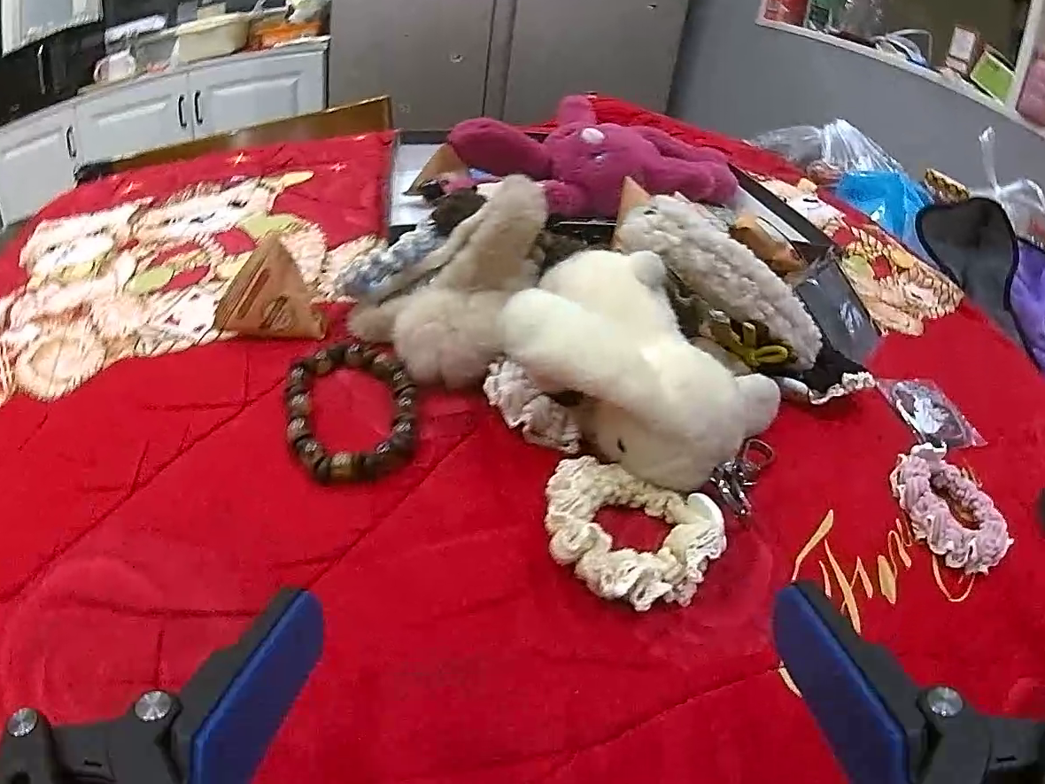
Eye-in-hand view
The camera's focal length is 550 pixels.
**Using top-left origin pixel coordinates, which of the magenta plush toy or the cream scrunchie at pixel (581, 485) has the maximum vertical coordinate?**
the cream scrunchie

**Starting at the camera, which would the arm touch after the longer straight move, the cream scrunchie or the magenta plush toy?**
the magenta plush toy

**For a time-of-flight sensor at the lens, would the magenta plush toy or the cream scrunchie return its echo earlier? Answer the cream scrunchie or the magenta plush toy.**
the cream scrunchie

